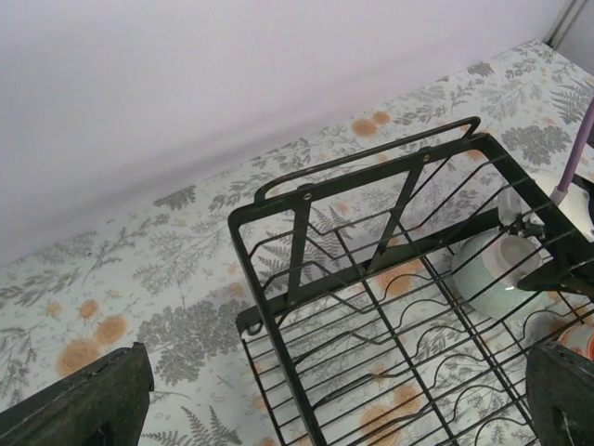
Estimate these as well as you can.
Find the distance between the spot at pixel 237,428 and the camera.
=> Approximately 40.5 cm.
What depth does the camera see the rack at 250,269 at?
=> Approximately 23.4 cm.
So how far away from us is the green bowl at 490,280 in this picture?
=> Approximately 42.9 cm.
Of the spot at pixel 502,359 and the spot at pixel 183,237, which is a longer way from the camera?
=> The spot at pixel 183,237.
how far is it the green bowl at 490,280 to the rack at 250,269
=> Approximately 31.2 cm.
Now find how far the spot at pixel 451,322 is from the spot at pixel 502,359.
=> Approximately 6.9 cm.
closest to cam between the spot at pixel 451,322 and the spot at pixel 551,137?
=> The spot at pixel 451,322.
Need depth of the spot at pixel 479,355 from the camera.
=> Approximately 44.8 cm.
